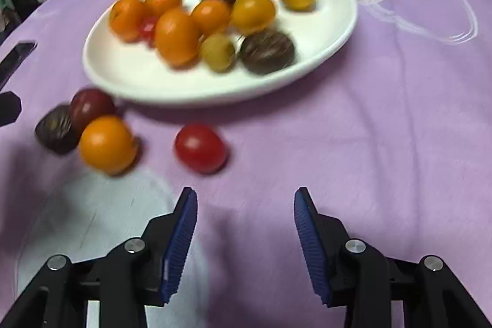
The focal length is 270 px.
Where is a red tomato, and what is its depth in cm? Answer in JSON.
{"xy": [199, 148], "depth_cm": 15.1}
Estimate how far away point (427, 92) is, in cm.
17.6
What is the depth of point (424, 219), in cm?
12.5
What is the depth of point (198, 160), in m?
0.15
